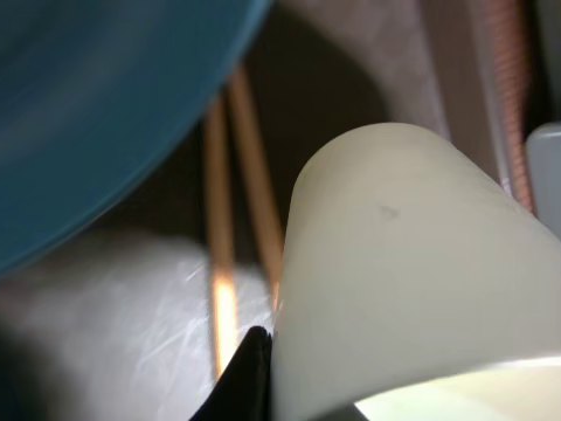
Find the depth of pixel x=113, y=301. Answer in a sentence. The camera is separated from pixel x=113, y=301 by 12.2cm.
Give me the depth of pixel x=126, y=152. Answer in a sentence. The estimated depth of pixel x=126, y=152 from the camera is 7.3cm.
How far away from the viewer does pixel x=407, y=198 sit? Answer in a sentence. The z-distance from the camera to pixel x=407, y=198 is 8.6cm.
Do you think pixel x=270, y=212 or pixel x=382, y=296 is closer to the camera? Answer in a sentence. Looking at pixel x=270, y=212 and pixel x=382, y=296, the camera sits closer to pixel x=382, y=296.
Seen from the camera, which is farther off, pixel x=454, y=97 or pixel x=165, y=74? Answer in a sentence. Of the two, pixel x=454, y=97 and pixel x=165, y=74, the farther is pixel x=454, y=97.
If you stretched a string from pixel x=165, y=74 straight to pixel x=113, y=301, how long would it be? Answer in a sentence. As the crow flies, pixel x=165, y=74 to pixel x=113, y=301 is 7.8cm.
